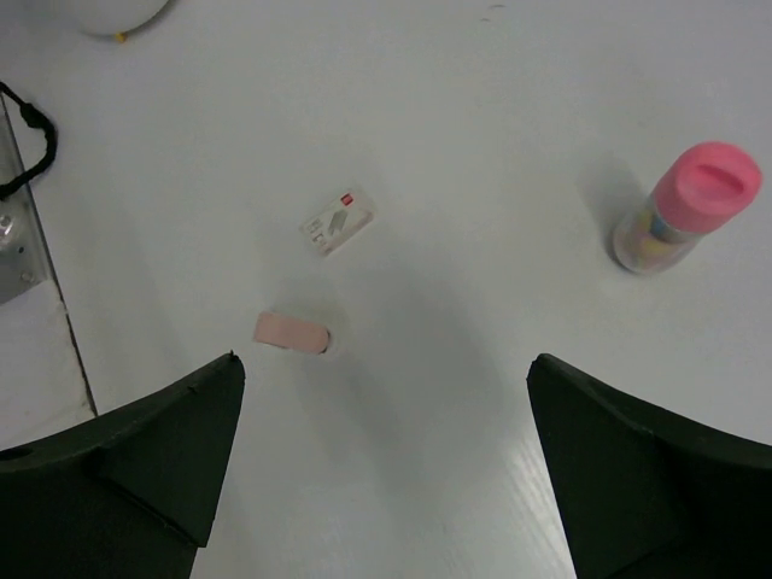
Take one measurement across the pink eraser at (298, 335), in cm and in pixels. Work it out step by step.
True size ≈ 6.0 cm
Opposite edges: (257, 325), (329, 343)
Size in pixels = √((329 − 257)² + (343 − 325)²) = 74 px
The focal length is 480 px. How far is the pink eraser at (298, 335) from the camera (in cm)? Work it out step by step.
Distance from the camera = focal length × true size ÷ size in pixels = 480 × 6.0 ÷ 74 = 38.9 cm
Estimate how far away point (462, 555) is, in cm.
33.7
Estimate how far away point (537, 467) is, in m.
0.34
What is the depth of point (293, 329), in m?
0.36
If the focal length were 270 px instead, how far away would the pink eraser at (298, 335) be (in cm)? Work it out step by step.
Distance from the camera = focal length × true size ÷ size in pixels = 270 × 6.0 ÷ 74 = 21.9 cm
